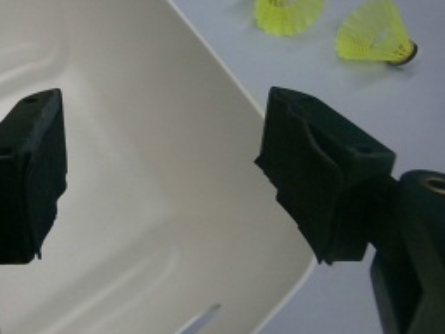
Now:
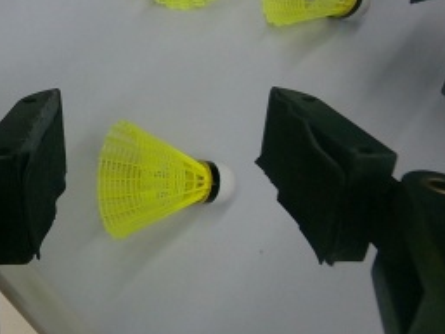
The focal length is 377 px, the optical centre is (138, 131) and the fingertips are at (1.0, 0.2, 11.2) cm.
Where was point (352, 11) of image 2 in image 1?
[407, 60]
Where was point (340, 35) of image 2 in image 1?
[395, 78]
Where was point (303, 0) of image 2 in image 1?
[369, 47]
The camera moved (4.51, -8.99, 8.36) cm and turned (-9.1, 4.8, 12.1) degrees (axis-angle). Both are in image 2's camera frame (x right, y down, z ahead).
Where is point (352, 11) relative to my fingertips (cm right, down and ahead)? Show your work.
In image 1: (407, 60)
Lens distortion: small
Without the rotation = (407, 60) rotated by (9.1, -4.8, -12.1) degrees = (348, -51)
Disparity in y = -51 - 11 = -62 px
Pixels from centre = -51 - 131 = -182 px
Depth = (focal length * move down - pixels from centre * move ahead) / disparity = (377 * (-8.99) - (-182) * 8.36) / (-62) = (-3389.23 - (-1521.52)) / (-62) = -1867.71 / (-62) = 30.1 cm
Right of the camera ≈ 17.2 cm
Down from the camera ≈ -9.8 cm
Offset = (right, down, depth) - fingertips = (17.2, -9.8, 30.1) - (1.0, 0.2, 11.2) = (16.2, -10.0, 18.9) cm
Would the fingertips close on that exact spot? no
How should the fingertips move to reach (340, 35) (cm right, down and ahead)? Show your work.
In image 1: (395, 78)
Lens distortion: small
Without the rotation = (395, 78) rotated by (9.1, -4.8, -12.1) degrees = (339, -30)
Disparity in y = -30 - 35 = -65 px
Pixels from centre = -30 - 131 = -161 px
Depth = (focal length * move down - pixels from centre * move ahead) / disparity = (377 * (-8.99) - (-161) * 8.36) / (-65) = (-3389.23 - (-1345.96)) / (-65) = -2043.27 / (-65) = 31.4 cm
Right of the camera = (x - centre x) * depth / focal length = (340 - 138) * 31.4 / 377 = 16.8 cm
Down from the camera = (y - centre y) * depth / focal length = (35 - 131) * 31.4 / 377 = -8.0 cm
Offset = (right, down, depth) - fingertips = (16.8, -8.0, 31.4) - (1.0, 0.2, 11.2) = (15.8, -8.2, 20.2) cm
Would the fingertips close on that exact spot? no
